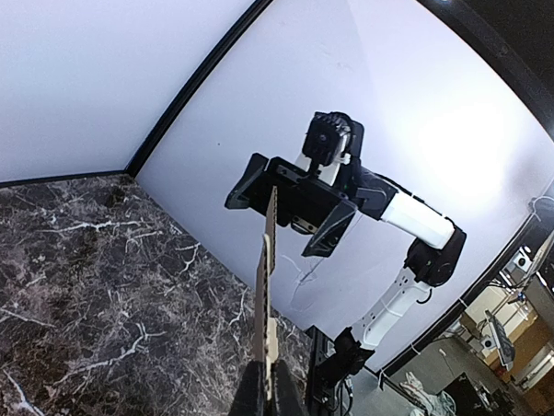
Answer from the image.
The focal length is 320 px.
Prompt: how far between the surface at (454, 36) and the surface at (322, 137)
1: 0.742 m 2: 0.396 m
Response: 1

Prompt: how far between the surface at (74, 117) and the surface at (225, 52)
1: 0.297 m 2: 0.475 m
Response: 2

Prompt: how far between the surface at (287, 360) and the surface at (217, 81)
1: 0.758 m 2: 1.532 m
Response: 1

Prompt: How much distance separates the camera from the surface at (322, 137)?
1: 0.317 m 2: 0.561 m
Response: 1

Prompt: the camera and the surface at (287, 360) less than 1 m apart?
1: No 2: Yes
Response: 2

